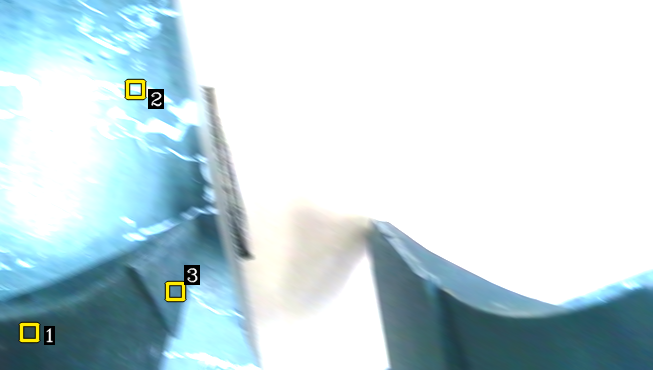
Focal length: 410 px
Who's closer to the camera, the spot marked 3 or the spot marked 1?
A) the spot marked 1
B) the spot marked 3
A
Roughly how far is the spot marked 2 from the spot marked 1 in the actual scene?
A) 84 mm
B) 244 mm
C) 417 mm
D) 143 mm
D
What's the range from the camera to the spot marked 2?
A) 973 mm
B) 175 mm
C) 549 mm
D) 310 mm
B
